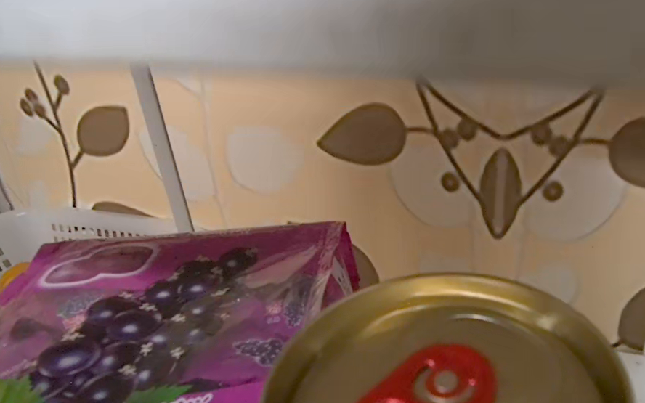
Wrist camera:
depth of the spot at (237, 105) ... 49 cm
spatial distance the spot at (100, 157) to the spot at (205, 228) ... 13 cm
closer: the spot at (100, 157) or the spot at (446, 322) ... the spot at (446, 322)
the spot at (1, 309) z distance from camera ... 20 cm
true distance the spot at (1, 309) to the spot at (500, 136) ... 33 cm
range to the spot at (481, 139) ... 40 cm
